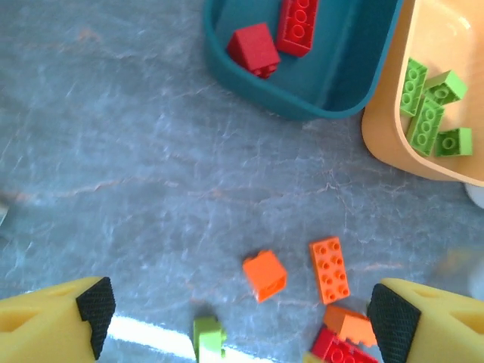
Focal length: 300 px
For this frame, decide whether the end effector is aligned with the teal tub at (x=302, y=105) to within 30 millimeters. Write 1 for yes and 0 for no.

0

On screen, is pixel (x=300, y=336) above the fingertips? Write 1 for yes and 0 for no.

0

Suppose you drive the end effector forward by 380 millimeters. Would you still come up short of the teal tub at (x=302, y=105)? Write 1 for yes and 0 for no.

0

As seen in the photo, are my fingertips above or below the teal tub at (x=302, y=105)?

below

